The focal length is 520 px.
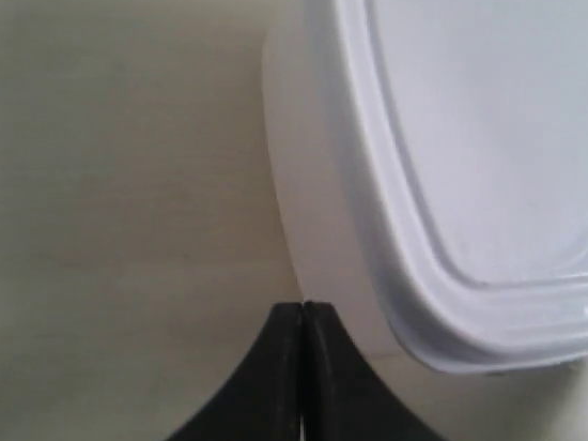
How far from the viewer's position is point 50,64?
16.0cm

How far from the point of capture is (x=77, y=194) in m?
0.152

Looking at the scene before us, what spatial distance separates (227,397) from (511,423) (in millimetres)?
135

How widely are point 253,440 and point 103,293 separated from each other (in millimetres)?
92

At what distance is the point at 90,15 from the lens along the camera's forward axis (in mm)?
170

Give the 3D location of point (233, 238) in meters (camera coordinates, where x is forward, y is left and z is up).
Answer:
(0.164, 0.019, -0.005)

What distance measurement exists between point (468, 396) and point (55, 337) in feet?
0.418

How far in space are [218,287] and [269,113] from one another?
61mm

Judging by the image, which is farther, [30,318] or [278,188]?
[278,188]

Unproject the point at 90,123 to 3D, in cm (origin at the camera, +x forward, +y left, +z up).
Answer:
(15.9, 6.1, 2.9)

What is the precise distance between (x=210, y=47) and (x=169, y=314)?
0.302 ft

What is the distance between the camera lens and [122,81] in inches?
6.57

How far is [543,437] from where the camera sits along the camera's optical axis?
0.181 metres

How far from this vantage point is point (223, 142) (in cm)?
17.3

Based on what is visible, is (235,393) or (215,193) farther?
(215,193)

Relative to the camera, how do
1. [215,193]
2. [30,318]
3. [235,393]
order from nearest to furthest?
1. [235,393]
2. [30,318]
3. [215,193]

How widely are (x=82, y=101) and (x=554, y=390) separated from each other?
0.185m

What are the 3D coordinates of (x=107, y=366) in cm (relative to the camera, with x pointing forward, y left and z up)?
(14.1, 4.9, -3.8)

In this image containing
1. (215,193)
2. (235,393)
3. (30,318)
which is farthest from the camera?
(215,193)

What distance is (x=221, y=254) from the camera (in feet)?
0.528

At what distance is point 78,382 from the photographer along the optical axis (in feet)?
0.452

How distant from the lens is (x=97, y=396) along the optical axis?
13.8cm
